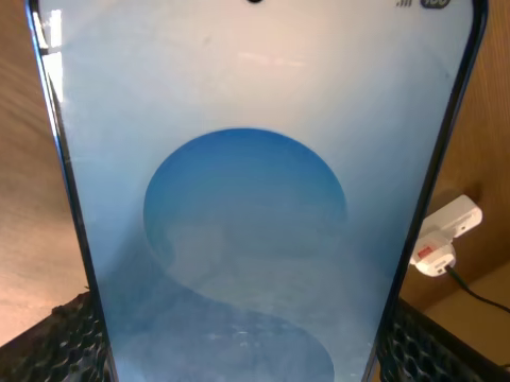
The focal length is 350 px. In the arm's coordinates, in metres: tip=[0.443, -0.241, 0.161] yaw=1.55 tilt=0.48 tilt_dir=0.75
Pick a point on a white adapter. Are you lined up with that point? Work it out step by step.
White adapter: pixel (455, 219)
Going straight down, the gripper lands at: (245, 313)
Error right in the picture: about 0.332 m
Error up in the picture: about -0.247 m (as if seen from straight overhead; perspective puts the point's pixel above the landing spot)
Picture right, in the arm's axes = (cos(yaw), sin(yaw)) = (cos(1.55), sin(1.55)) = (0.021, 1.000)
Picture up, in the arm's axes = (-sin(yaw), cos(yaw)) = (-1.000, 0.021)
Move = error right * picture right + error up * picture up = 0.332 * (0.021, 1.000) + (-0.247) * (-1.000, 0.021) = (0.254, 0.327) m
Target = tip + move = (0.443, -0.241) + (0.254, 0.327) = (0.697, 0.086) m
Distance to move = sqrt(0.254^2 + 0.327^2) = 0.414 m
Lined up (within 0.02 m)? 0.414 >= 0.02, so no
